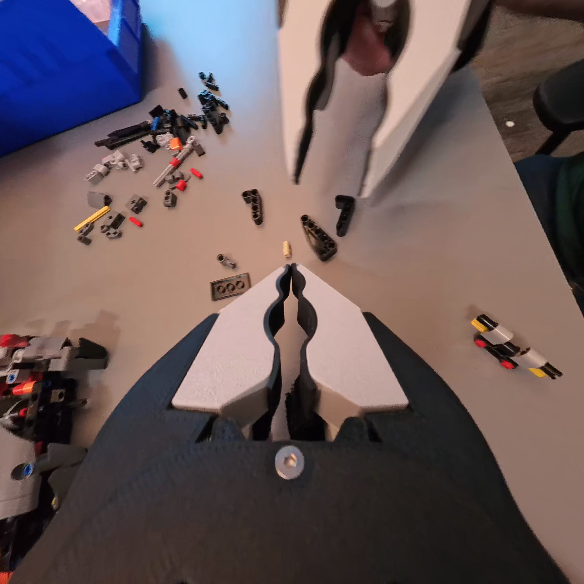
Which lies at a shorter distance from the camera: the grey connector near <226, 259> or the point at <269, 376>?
Closer: the point at <269, 376>
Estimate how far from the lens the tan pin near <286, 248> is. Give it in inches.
Estimated at 7.4 inches.
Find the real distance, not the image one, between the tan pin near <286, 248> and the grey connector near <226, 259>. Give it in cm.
It comes to 4.9 centimeters.
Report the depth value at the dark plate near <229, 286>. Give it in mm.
The depth is 193 millimeters.
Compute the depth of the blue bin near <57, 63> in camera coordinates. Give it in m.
The depth is 0.244 meters.
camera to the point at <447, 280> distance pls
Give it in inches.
Looks like 6.4 inches.
